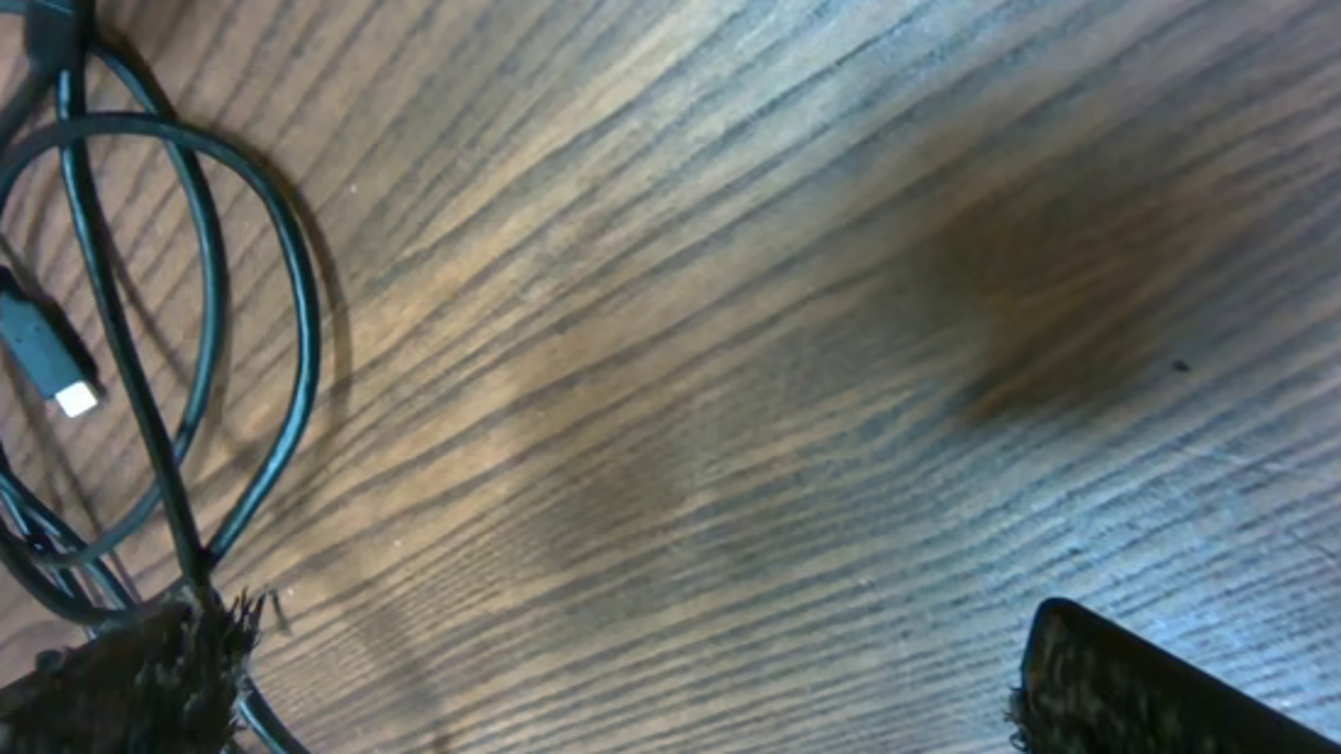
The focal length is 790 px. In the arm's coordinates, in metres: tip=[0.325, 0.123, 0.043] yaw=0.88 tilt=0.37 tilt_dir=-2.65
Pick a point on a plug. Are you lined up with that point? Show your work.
Plug: pixel (42, 340)
Where the gripper would land: (743, 461)
Gap right in the picture ≈ -0.181 m
Gap up in the picture ≈ 0.004 m
Picture right, in the arm's axes = (cos(yaw), sin(yaw)) = (cos(0.88), sin(0.88)) = (0.637, 0.771)
Picture up, in the arm's axes = (-sin(yaw), cos(yaw)) = (-0.771, 0.637)
Move = gap right × picture right + gap up × picture up = -0.181 × (0.637, 0.771) + 0.004 × (-0.771, 0.637) = (-0.118, -0.137) m
Goal = tip + move = (0.325, 0.123) + (-0.118, -0.137) = (0.207, -0.014) m
Length of the move = √((-0.118)² + (-0.137)²) = 0.181 m
Lined up (within 0.02 m)? 0.181 ≥ 0.02, so no
